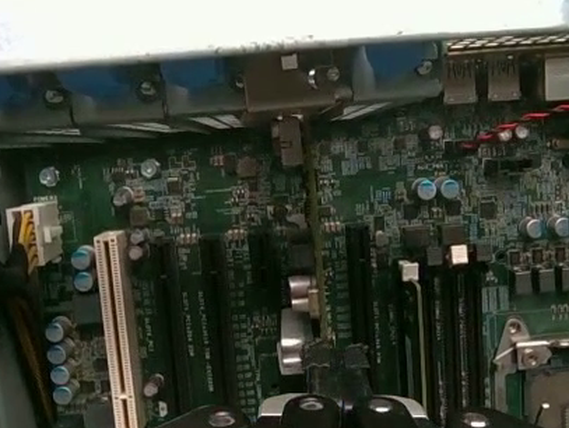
viewer distance to the surface at (196, 281) (meters): 0.236
range to the surface at (473, 197) (meters): 0.234
sensor-to-surface at (239, 256) distance (meters): 0.236
camera-to-surface at (210, 203) distance (meters): 0.233
